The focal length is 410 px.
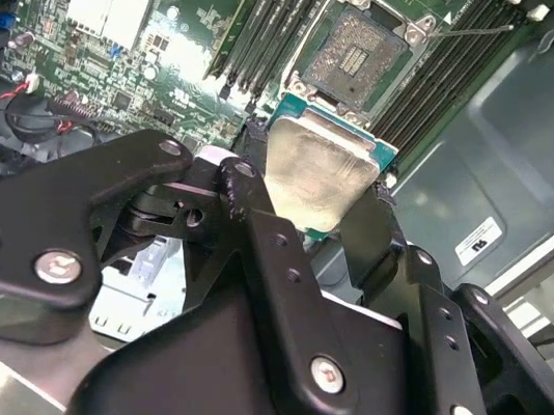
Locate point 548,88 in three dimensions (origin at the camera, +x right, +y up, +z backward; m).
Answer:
(0.165, 0.072, -0.243)

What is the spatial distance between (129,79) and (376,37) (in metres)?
0.177

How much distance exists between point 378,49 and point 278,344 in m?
0.258

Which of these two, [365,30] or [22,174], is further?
[365,30]

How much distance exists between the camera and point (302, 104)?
134mm

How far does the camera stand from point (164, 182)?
0.098 metres

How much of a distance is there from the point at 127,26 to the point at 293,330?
10.50 inches

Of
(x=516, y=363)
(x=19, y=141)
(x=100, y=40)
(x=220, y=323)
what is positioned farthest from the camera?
(x=19, y=141)

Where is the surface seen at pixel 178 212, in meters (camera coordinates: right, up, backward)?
(-0.025, -0.001, -0.104)

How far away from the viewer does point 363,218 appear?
0.478ft

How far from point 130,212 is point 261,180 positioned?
0.035 metres

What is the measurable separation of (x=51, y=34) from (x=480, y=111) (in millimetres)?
306

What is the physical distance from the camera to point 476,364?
0.102m

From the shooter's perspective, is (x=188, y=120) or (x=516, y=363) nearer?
(x=516, y=363)

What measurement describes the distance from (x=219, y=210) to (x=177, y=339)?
0.152ft

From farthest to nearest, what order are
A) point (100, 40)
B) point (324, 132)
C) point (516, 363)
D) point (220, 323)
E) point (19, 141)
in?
point (19, 141), point (100, 40), point (324, 132), point (516, 363), point (220, 323)

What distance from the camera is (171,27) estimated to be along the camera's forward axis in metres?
0.276

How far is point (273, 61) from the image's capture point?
0.936 ft

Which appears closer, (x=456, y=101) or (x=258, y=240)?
(x=258, y=240)

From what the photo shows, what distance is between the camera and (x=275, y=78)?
0.294 metres

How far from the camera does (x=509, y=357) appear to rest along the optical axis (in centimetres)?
9.5

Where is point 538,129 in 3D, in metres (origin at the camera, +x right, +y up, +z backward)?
(0.153, 0.046, -0.235)

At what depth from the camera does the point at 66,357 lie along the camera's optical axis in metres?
0.060
